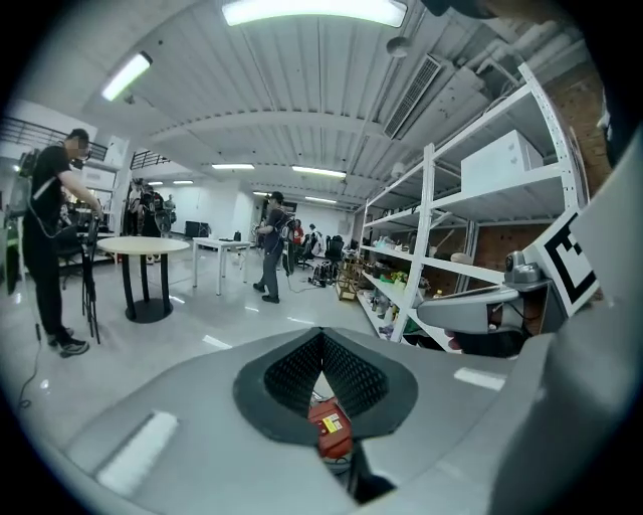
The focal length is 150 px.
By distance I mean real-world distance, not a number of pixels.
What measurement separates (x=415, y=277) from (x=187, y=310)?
2.327 m

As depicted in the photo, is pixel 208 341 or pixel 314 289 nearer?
pixel 208 341

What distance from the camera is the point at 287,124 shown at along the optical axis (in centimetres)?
183.4

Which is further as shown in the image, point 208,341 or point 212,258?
point 212,258

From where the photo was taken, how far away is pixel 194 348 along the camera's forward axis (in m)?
0.909

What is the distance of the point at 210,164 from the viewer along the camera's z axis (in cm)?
352.8

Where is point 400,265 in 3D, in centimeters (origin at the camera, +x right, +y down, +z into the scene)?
(131.7, 16.8, 236.6)

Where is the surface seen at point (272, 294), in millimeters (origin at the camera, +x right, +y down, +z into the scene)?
(-707, 572, 2120)

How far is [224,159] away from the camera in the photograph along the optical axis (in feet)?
11.076

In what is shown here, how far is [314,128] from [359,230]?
3.242 meters

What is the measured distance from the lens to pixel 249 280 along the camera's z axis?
2832 millimetres

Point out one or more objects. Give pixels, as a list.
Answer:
- vacuum (330, 431)

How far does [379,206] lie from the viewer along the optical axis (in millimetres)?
2788

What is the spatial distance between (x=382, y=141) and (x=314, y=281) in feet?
10.116

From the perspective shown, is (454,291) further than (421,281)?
No

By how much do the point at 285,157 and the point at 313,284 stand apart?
3.123 meters

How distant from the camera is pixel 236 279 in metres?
2.733

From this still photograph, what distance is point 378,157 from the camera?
278.9 centimetres
